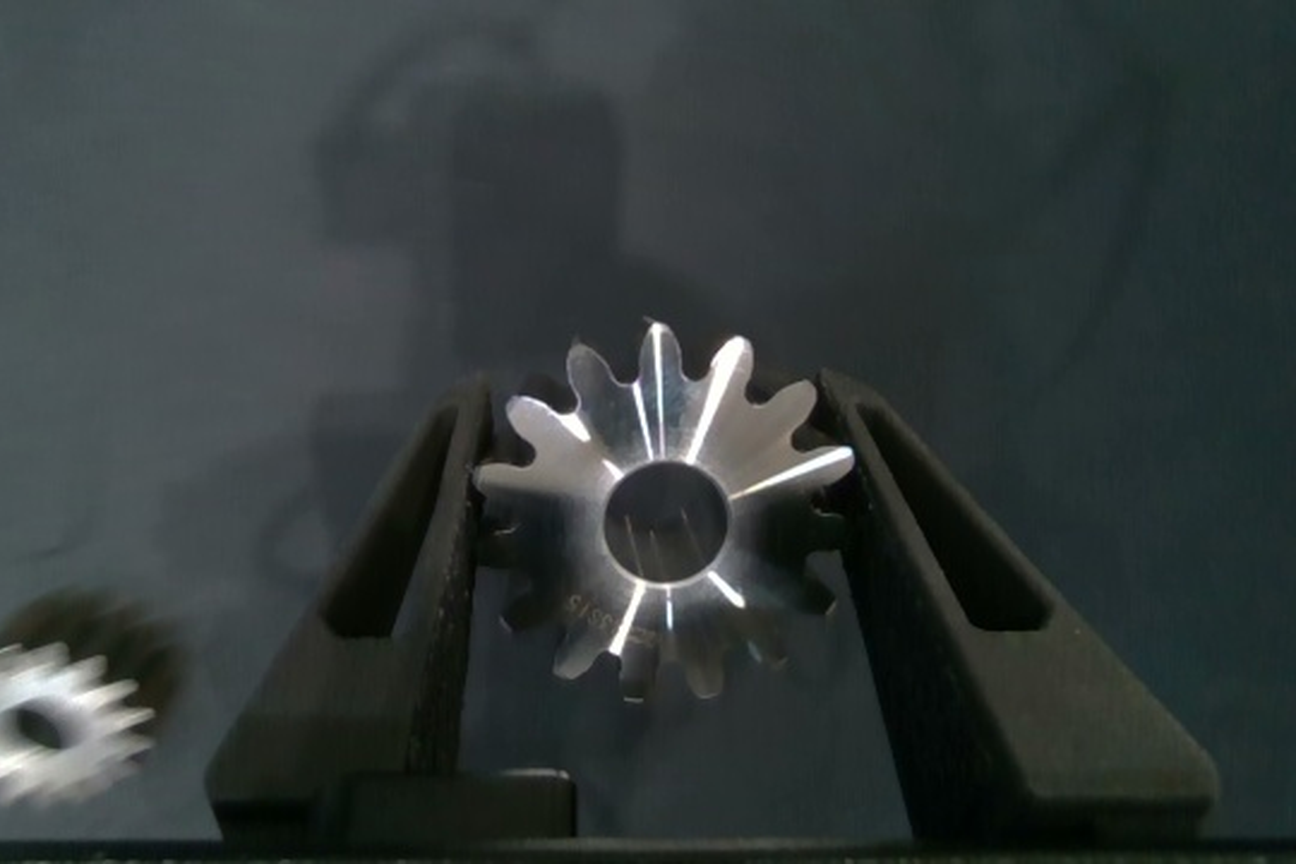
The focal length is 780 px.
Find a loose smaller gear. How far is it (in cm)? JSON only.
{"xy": [34, 718], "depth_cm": 16.7}
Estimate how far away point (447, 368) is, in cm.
17.5
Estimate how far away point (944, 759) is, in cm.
7.5
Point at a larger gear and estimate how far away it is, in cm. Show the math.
Position in the image: (666, 519)
Edge pixels: (479, 474), (793, 542)
Apparent size = √((793 − 479)² + (542 − 474)²) = 321 px
True size ≈ 4.0 cm
Depth = focal length × true size / apparent size = 780 × 4.0 / 321 = 9.7 cm
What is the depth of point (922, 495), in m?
0.09
